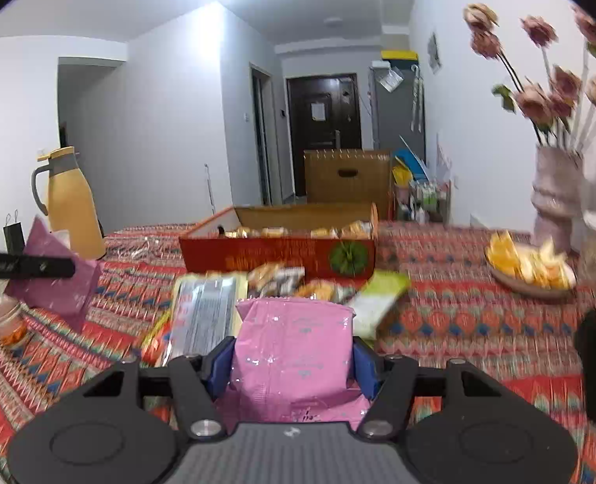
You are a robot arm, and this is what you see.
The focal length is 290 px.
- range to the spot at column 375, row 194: 49.0in
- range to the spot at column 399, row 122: 108.3in
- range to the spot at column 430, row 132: 95.7in
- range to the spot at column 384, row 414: 2.3in
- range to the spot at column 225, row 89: 106.3in
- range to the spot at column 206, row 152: 113.0in
